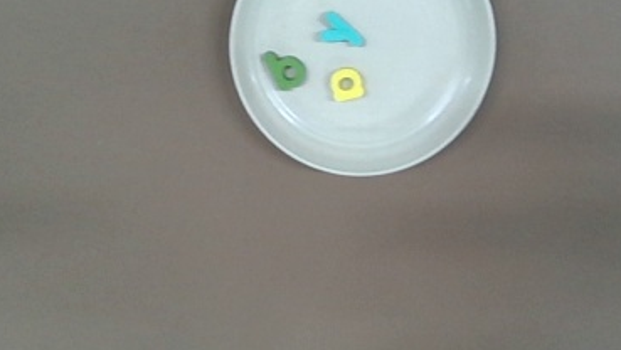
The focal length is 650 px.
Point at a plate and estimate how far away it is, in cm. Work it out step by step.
Location: (364, 37)
Endpoints: (229, 43), (493, 43)
Span in pixels = 493 - 229 = 264 px
True span: about 19.7 cm
Depth = focal length * true span / span in pixels = 650 * 19.7 / 264 = 48.5 cm
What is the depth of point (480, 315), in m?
0.582
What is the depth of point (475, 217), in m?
0.554
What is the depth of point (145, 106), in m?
0.518
